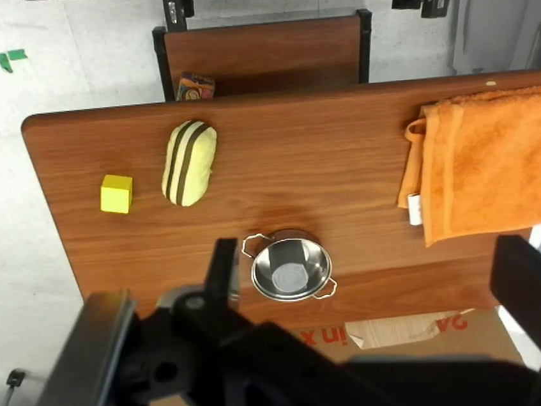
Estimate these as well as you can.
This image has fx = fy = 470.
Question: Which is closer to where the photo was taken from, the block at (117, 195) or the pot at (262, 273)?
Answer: the block

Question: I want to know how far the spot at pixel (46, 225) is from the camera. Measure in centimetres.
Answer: approximately 141.2 centimeters

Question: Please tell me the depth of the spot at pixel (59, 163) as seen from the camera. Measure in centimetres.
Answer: approximately 52.0 centimeters

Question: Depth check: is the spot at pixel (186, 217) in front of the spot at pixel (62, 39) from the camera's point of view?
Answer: yes

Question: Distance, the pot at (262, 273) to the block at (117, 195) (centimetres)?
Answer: approximately 20.3 centimeters

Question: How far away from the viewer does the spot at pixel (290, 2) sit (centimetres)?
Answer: approximately 109.7 centimeters

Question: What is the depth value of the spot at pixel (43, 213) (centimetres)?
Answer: approximately 139.0 centimeters

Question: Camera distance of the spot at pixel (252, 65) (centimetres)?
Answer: approximately 109.6 centimeters

